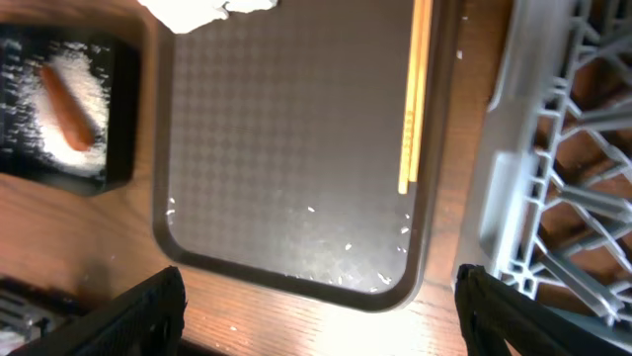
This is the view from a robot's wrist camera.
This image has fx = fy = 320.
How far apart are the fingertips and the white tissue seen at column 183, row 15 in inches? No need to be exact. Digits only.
13
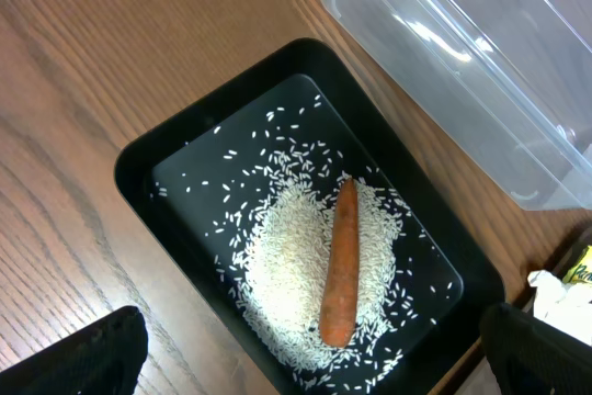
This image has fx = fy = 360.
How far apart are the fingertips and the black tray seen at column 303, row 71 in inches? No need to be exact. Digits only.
10
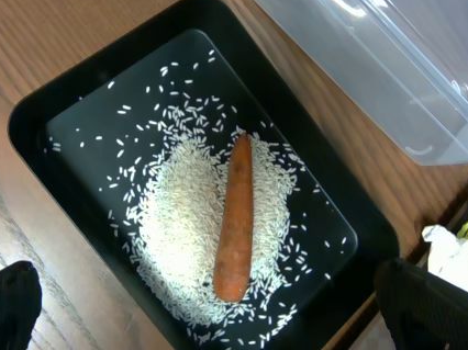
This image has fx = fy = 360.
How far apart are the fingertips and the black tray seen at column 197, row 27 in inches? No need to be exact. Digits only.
10
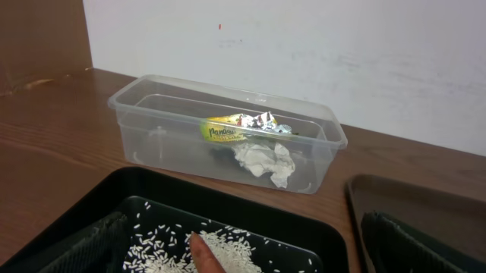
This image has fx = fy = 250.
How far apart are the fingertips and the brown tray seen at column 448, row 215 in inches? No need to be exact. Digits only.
17
